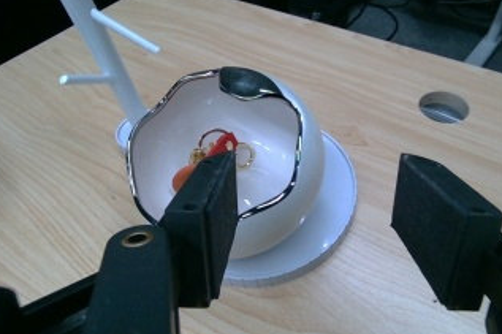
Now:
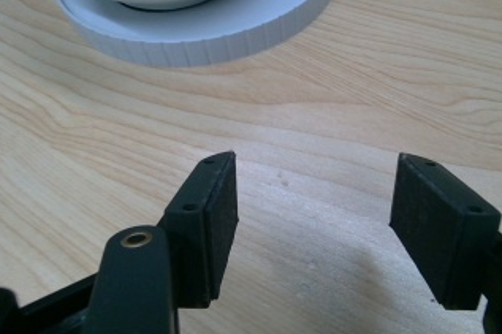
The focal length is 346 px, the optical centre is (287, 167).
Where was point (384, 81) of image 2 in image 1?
[379, 319]
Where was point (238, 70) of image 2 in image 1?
[278, 295]
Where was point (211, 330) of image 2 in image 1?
out of view
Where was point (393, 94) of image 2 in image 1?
[385, 332]
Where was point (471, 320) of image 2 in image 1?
out of view
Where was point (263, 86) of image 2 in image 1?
[294, 313]
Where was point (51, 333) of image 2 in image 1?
on the gripper
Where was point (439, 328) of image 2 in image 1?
out of view
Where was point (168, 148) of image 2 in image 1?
out of view
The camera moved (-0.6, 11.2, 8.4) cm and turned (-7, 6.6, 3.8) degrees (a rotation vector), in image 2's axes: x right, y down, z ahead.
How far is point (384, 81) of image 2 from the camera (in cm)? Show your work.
In image 1: (379, 319)
Lens distortion: small
With the camera's turn undone = (379, 319) rotated by (7, -6.6, -3.8) degrees = (342, 263)
Parallax in y = 263 - 81 = 182 px
Pixels from centre = 263 - 167 = 96 px
Depth = (focal length * move down - pixels from centre * move ahead) / parallax = (346 * 11.2 - 96 * 8.4) / 182 = (3875.2 - 806.4) / 182 = 3068.8 / 182 = 16.9 cm
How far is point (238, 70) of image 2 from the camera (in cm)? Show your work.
In image 1: (278, 295)
Lens distortion: small
With the camera's turn undone = (278, 295) rotated by (7, -6.6, -3.8) degrees = (246, 251)
Parallax in y = 251 - 70 = 181 px
Pixels from centre = 251 - 167 = 84 px
Depth = (focal length * move down - pixels from centre * move ahead) / parallax = (346 * 11.2 - 84 * 8.4) / 181 = (3875.2 - 705.6) / 181 = 3169.6 / 181 = 17.5 cm
